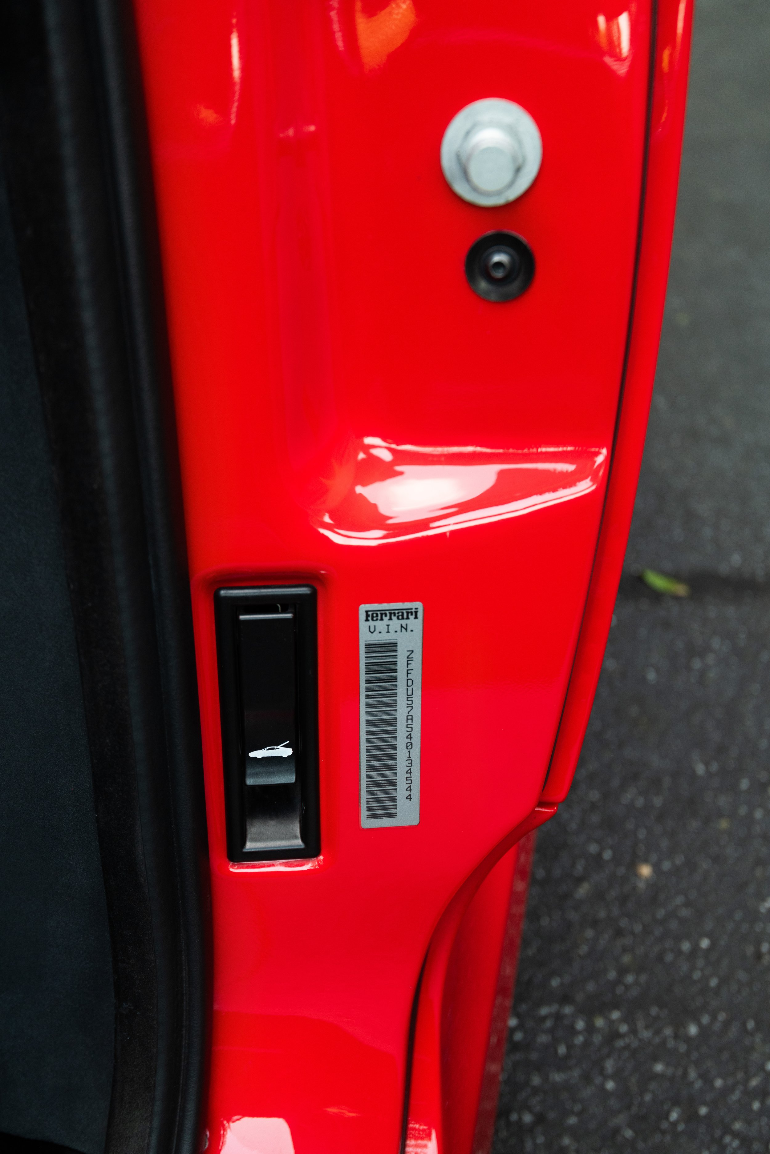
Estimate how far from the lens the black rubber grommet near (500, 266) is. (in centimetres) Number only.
41.8
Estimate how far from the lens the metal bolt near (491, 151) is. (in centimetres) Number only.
40.2
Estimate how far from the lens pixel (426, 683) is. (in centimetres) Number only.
46.7
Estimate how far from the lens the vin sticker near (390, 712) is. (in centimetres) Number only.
46.9
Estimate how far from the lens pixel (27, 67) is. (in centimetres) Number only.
37.9
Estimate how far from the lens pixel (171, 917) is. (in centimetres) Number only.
48.4
